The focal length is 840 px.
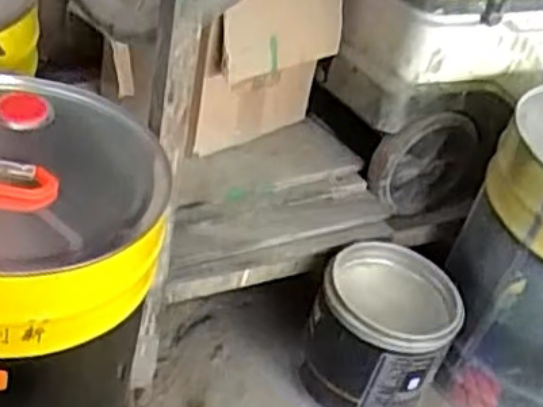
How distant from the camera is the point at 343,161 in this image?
102.9cm

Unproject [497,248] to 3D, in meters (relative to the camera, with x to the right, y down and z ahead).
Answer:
(0.244, 0.049, 0.930)

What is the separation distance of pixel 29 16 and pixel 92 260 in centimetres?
33.1

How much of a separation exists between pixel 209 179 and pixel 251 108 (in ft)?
0.322

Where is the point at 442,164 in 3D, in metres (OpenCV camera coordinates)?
(0.205, -0.047, 1.033)

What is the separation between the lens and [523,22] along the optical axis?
94.6cm

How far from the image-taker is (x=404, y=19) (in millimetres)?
904

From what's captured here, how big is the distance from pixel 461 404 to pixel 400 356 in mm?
185

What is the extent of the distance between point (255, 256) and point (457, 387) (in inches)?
11.83

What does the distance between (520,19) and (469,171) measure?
23.3 cm

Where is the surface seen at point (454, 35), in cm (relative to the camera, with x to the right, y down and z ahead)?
(19.5, -18.1, 91.8)

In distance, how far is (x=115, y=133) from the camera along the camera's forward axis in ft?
2.382

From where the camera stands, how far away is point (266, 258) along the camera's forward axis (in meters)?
0.924

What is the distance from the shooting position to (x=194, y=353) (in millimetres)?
1001

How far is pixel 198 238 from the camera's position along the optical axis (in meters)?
0.891

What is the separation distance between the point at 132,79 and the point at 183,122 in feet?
0.922

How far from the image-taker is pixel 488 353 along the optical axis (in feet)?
3.159

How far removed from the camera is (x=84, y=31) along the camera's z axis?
104.6 centimetres
